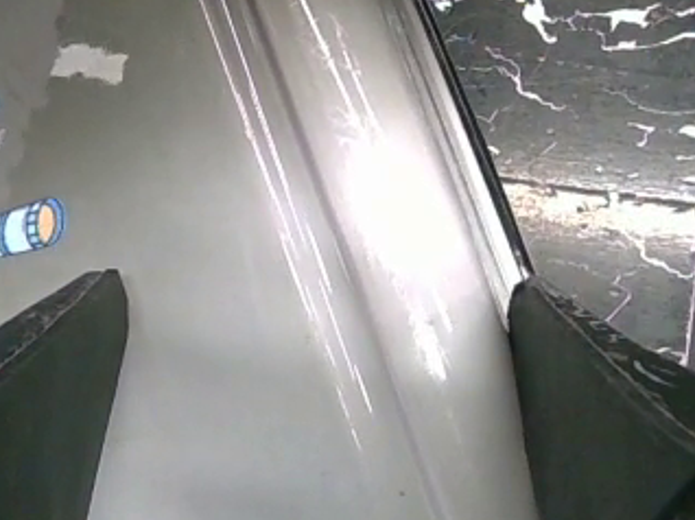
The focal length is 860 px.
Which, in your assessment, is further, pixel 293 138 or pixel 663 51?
pixel 663 51

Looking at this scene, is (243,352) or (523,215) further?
(523,215)

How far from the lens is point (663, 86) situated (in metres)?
0.362

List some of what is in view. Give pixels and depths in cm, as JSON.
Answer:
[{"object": "glossy white shell", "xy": [278, 315], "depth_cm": 14.6}]

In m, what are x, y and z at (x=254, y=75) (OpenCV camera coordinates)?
(-0.016, -0.032, 0.143)

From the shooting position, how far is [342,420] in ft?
0.468

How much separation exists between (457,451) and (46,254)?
0.081 meters

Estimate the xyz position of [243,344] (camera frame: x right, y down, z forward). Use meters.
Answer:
(-0.018, 0.014, 0.148)

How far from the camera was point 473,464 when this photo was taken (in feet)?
0.456

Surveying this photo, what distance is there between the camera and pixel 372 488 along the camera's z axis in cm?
14.2

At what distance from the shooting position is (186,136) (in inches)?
5.94

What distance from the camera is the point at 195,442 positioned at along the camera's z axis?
15.0 centimetres

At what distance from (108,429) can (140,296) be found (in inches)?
0.97

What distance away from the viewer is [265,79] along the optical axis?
0.469ft

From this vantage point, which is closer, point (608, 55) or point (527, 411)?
point (527, 411)

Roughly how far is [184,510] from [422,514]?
4.1cm

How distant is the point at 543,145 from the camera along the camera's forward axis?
0.369m
